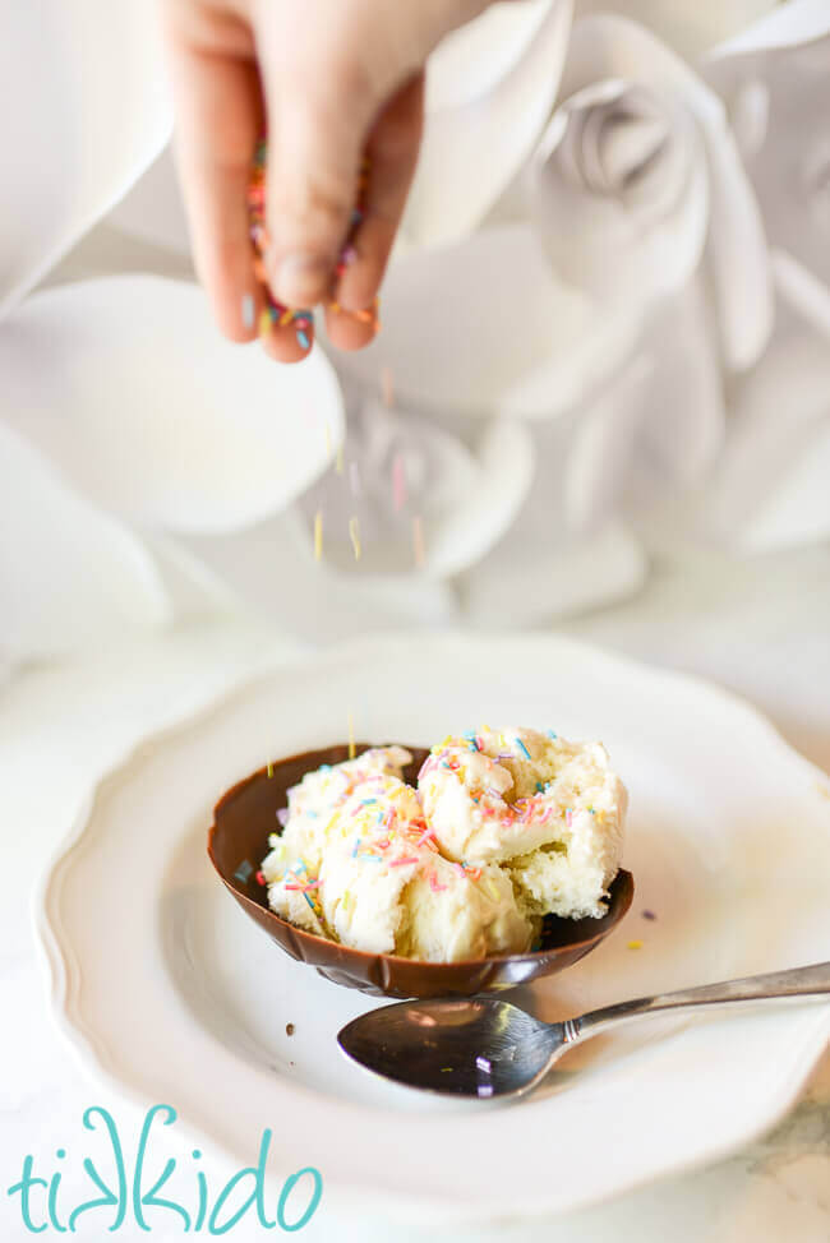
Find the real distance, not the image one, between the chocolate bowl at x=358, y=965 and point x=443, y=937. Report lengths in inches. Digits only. 0.8
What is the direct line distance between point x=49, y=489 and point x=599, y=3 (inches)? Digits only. 9.7
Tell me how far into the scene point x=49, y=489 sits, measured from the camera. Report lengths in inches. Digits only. 23.1
